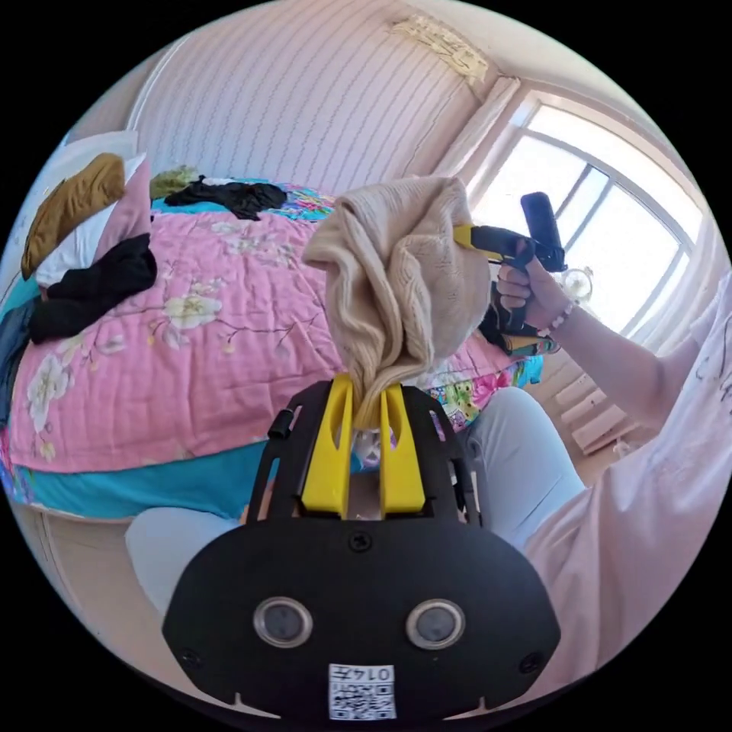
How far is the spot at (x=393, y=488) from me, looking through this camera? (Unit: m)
I'd estimate 0.065 metres.
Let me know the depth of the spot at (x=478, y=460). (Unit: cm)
Looks like 41.1 centimetres.
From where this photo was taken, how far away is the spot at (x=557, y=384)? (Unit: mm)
1231 millimetres from the camera.
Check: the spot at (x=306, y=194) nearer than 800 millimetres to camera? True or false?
false
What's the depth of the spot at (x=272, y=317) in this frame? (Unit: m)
The spot at (x=272, y=317) sits about 0.331 metres away.
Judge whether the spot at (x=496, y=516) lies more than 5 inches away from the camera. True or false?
true
